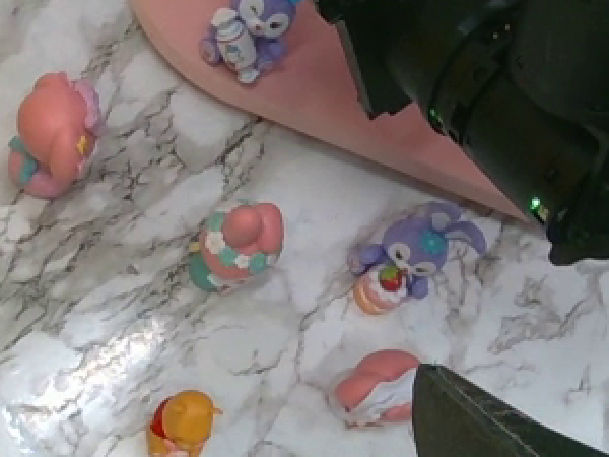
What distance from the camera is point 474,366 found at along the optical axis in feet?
1.595

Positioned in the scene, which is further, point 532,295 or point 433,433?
point 532,295

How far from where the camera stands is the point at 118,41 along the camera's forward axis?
47.7 centimetres

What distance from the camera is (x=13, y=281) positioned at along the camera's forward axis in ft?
1.287

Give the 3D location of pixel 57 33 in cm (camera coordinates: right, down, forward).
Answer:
(-14.5, -11.4, 46.2)

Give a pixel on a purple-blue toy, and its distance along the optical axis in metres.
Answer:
(402, 260), 0.449 metres

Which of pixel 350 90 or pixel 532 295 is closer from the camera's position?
pixel 350 90

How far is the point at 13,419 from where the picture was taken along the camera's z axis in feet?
1.197

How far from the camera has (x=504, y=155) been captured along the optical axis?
0.288 metres

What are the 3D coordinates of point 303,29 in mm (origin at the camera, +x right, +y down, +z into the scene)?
(-2, -122, 501)

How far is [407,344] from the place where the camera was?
0.473 m

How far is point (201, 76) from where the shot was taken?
0.465 metres

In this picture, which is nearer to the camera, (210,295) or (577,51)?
(577,51)

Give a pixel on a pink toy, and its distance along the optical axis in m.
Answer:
[55, 139], 0.376 m

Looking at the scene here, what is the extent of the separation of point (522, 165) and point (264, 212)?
14.7cm

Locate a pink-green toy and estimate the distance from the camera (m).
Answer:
(236,244), 0.389 m

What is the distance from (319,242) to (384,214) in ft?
0.171

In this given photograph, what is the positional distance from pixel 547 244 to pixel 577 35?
1.113 feet

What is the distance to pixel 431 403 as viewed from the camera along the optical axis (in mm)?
138

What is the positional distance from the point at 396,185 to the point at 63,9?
23.2 cm

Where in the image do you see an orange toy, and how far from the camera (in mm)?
[179, 427], 357 mm
